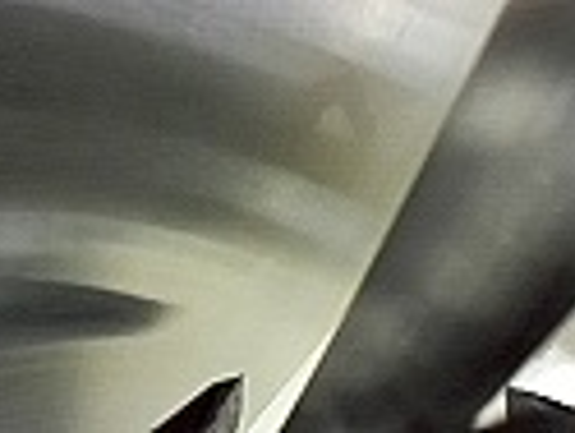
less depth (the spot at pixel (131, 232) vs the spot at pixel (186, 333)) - the spot at pixel (131, 232)
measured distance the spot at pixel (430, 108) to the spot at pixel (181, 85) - 7 cm
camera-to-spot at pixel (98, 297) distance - 10 cm
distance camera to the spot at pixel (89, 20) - 7 cm
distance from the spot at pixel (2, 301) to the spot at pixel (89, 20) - 6 cm
